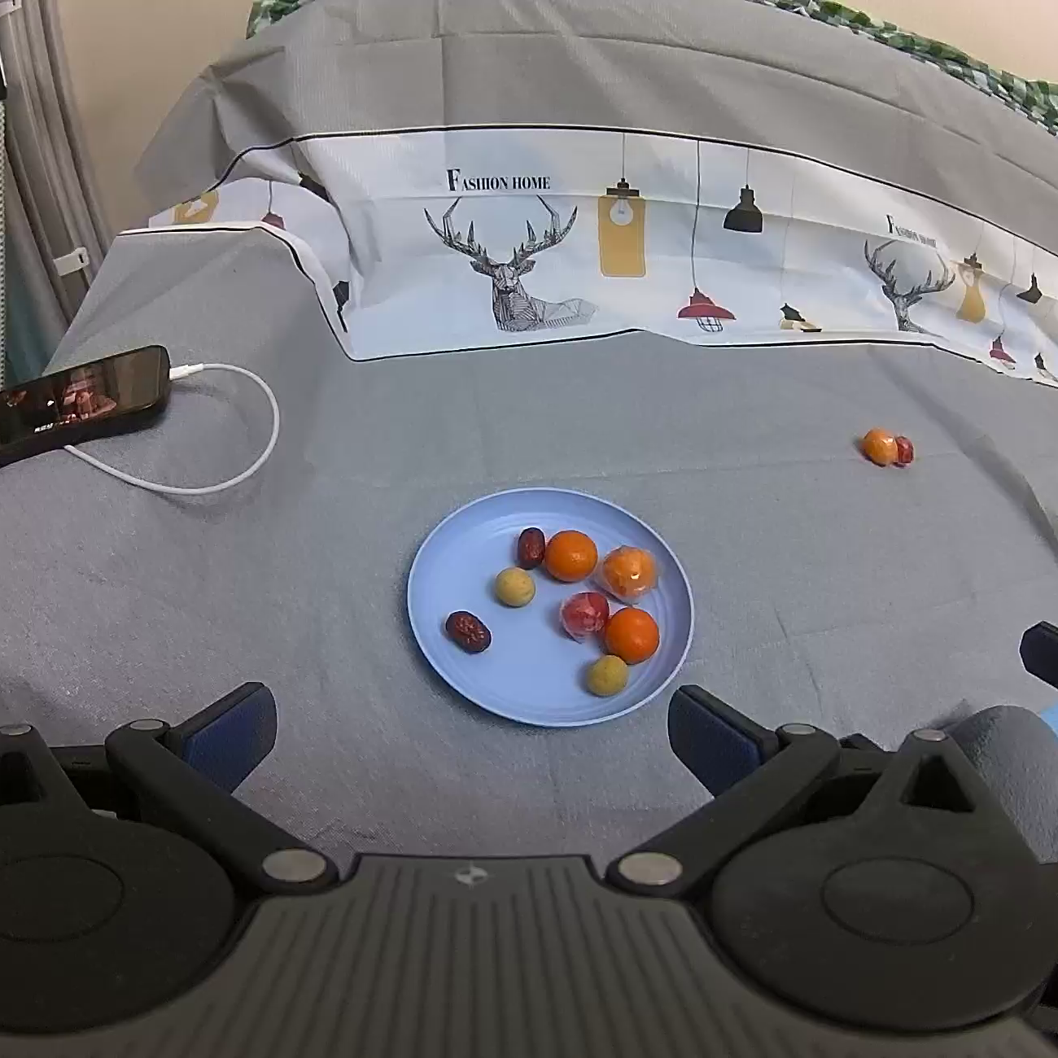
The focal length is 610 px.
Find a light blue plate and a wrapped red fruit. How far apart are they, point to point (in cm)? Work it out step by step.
Light blue plate: at (462, 676), depth ≈ 37.8 cm
Wrapped red fruit: at (584, 615), depth ≈ 38.9 cm
Gap in the image plane ≈ 8.8 cm
Depth gap = 38.9 − 37.8 = 1.1 cm
Total distance = √(gap in the image plane² + depth gap²) = √(8.8² + 1.1²) = 8.9 cm
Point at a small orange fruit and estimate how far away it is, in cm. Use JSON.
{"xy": [879, 446], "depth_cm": 51.9}
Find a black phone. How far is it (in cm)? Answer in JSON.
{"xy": [61, 408], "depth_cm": 30.0}
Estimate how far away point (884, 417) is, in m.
0.572
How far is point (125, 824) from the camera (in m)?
0.060
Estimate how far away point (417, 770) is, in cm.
33.9
